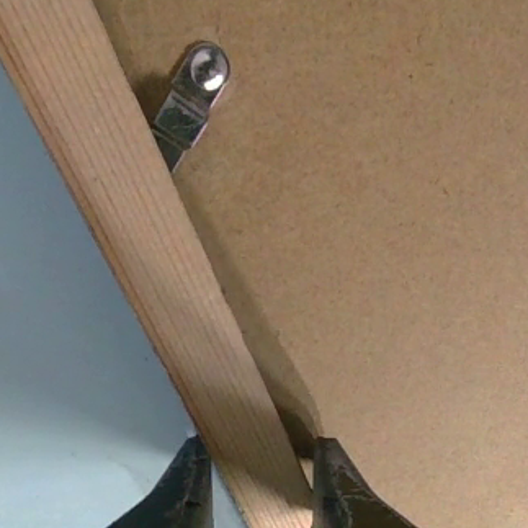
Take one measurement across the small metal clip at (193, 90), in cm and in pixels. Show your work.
Actual size ≈ 1.9 cm
Opposite edges: (163, 154), (215, 45)
Apparent size = √((215 - 163)² + (154 - 45)²) = 121 px
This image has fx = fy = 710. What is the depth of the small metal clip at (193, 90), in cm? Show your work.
Distance from the camera = focal length × actual size / apparent size = 710 × 1.9 / 121 = 11.1 cm
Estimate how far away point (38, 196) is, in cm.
12.1
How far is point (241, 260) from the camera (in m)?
0.13
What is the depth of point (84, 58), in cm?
10.3
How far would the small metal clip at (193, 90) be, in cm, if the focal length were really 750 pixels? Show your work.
Distance from the camera = focal length × actual size / apparent size = 750 × 1.9 / 121 = 11.8 cm
